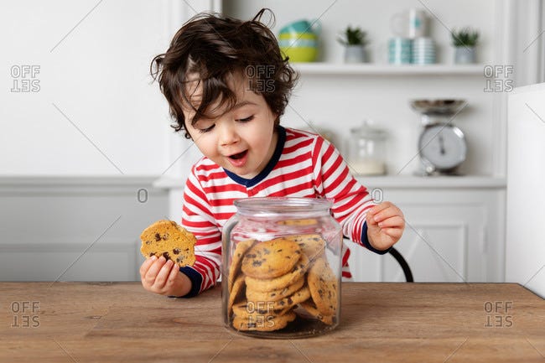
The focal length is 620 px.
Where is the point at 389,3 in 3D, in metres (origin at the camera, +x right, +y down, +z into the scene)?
(0.50, -0.75, 2.61)

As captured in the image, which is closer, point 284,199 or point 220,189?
point 284,199

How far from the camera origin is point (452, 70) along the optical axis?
2498 mm

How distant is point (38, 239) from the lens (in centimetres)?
258

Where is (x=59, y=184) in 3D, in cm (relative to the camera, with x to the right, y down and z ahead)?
(-87, 1, 253)

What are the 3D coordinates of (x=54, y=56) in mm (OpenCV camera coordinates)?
(-884, -507, 2498)

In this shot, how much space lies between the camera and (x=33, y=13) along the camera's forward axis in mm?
2484

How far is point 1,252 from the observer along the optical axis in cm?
257

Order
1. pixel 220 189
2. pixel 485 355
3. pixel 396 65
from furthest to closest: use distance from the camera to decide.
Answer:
1. pixel 396 65
2. pixel 220 189
3. pixel 485 355

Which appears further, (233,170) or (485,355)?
(233,170)

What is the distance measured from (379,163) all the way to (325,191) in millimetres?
1341

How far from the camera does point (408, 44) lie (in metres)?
2.54

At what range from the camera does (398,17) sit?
2543 mm

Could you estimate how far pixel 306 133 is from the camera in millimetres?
1320

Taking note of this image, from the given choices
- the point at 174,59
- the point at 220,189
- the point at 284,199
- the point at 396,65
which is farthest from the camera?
the point at 396,65

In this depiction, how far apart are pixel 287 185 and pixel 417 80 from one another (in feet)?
5.13

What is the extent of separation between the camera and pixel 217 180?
4.12 ft

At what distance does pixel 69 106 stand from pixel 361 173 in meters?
1.23

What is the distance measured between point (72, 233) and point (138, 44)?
834 millimetres

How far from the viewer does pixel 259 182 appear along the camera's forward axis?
4.09 ft

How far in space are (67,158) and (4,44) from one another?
20.4 inches

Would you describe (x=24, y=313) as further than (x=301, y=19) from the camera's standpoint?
No

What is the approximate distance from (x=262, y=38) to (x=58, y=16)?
1.59 meters
